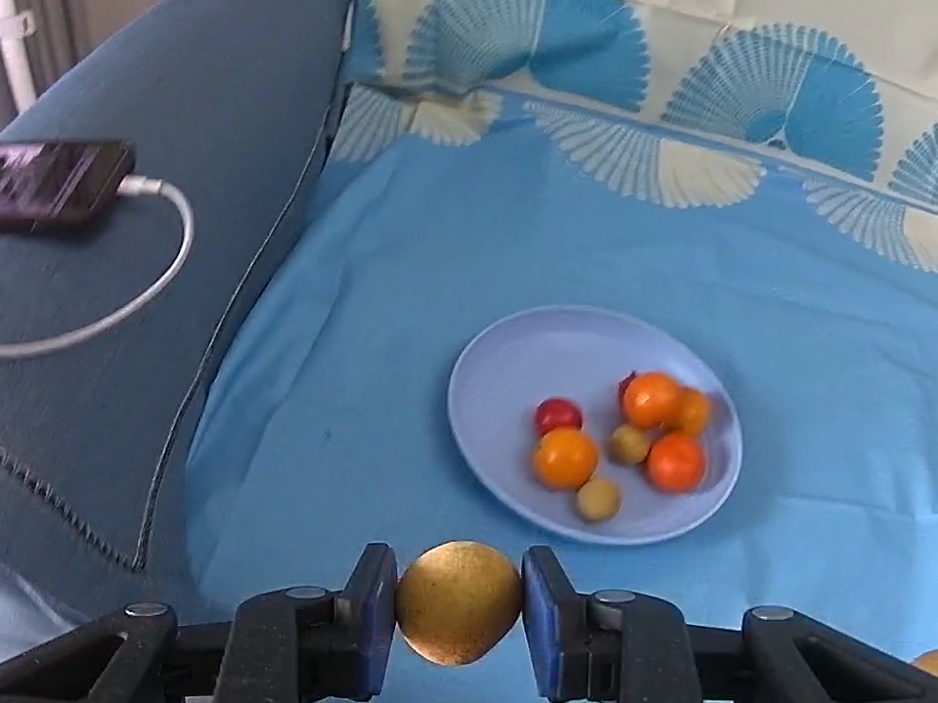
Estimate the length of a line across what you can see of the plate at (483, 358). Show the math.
True span ≈ 19.6 cm
Edges: (447, 391), (741, 462)
Span in the image = √((741 - 447)² + (462 - 391)²) = 302 px
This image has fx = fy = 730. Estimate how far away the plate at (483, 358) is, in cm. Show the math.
Distance from the camera = focal length × true span / span in the image = 730 × 19.6 / 302 = 47.4 cm
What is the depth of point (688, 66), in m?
0.690
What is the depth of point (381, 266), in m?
0.556
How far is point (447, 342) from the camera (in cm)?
51.2
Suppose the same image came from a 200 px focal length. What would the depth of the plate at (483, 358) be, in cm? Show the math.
Distance from the camera = focal length × true span / span in the image = 200 × 19.6 / 302 = 13.0 cm
